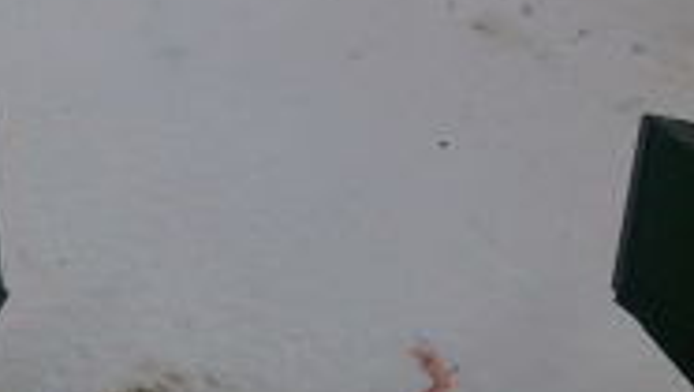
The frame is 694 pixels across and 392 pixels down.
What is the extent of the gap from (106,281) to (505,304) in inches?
2.91

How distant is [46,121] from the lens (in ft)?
0.59

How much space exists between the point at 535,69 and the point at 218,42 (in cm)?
8.1

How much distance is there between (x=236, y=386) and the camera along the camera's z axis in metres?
0.14

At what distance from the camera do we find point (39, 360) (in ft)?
0.44

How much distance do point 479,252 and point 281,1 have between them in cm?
9.8

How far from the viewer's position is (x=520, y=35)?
0.725 ft

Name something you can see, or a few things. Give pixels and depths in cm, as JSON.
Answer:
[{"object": "small orange scrap", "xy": [434, 375], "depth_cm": 14.2}]

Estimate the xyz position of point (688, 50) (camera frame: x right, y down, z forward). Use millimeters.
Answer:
(88, -38, 222)

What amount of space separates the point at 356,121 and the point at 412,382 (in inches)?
2.73

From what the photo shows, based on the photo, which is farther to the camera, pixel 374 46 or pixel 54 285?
pixel 374 46

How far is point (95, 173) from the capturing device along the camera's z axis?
168mm

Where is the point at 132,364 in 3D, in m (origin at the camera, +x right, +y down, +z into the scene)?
(-0.037, 0.029, 0.137)

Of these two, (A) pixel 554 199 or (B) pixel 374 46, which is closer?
(A) pixel 554 199

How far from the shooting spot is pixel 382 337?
147mm

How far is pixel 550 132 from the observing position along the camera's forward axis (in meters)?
0.19

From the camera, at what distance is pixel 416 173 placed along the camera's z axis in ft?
0.58

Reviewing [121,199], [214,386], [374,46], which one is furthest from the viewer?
[374,46]
